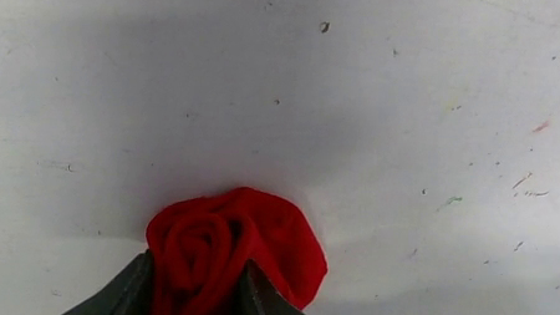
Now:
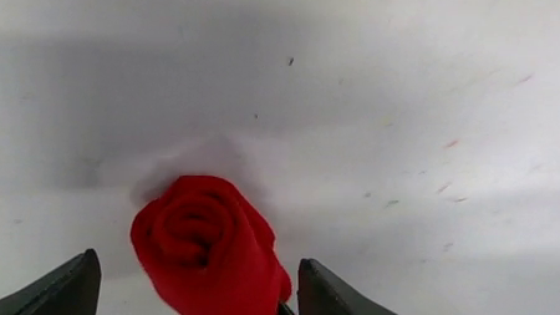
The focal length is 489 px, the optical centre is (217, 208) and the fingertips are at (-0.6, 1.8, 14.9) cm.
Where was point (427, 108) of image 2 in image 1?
[508, 85]
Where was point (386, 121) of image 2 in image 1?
[452, 103]
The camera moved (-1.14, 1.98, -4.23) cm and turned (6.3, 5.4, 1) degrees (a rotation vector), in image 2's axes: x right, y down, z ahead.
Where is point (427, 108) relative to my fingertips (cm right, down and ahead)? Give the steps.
Match in image 1: (508, 85)
Lens distortion: small
Corrected for the turn = (508, 85) rotated by (-6.3, -5.4, -1) degrees = (442, 141)
Shift in y = 141 - 108 = 33 px
Pixels from centre = 141 - 208 = -67 px
Depth = (focal length × move down - pixels from centre × move ahead) / shift = (489 × 1.98 - (-67) × (-4.23)) / 33 = (968.22 - 283.41) / 33 = 684.81 / 33 = 20.8 cm
Right of the camera = (x - centre x) × depth / focal length = (427 - 217) × 20.8 / 489 = 8.9 cm
Down from the camera = (y - centre y) × depth / focal length = (108 - 208) × 20.8 / 489 = -4.3 cm
Offset = (right, down, depth) - fingertips = (8.9, -4.3, 20.8) - (-0.6, 1.8, 14.9) = (9.5, -6.1, 5.9) cm
Is that point where the fingertips would close? no
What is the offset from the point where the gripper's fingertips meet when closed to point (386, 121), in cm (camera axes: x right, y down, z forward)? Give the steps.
Match in image 1: (452, 103)
Lens distortion: small
Corrected for the turn = (452, 103) rotated by (-6.3, -5.4, -1) degrees = (393, 158)
Shift in y = 158 - 121 = 37 px
Pixels from centre = 158 - 208 = -50 px
Depth = (focal length × move down - pixels from centre × move ahead) / shift = (489 × 1.98 - (-50) × (-4.23)) / 37 = (968.22 - 211.5) / 37 = 756.72 / 37 = 20.5 cm
Right of the camera = (x - centre x) × depth / focal length = (386 - 217) × 20.5 / 489 = 7.1 cm
Down from the camera = (y - centre y) × depth / focal length = (121 - 208) × 20.5 / 489 = -3.6 cm
Offset = (right, down, depth) - fingertips = (7.1, -3.6, 20.5) - (-0.6, 1.8, 14.9) = (7.7, -5.4, 5.6) cm
Is that point where the fingertips would close? no
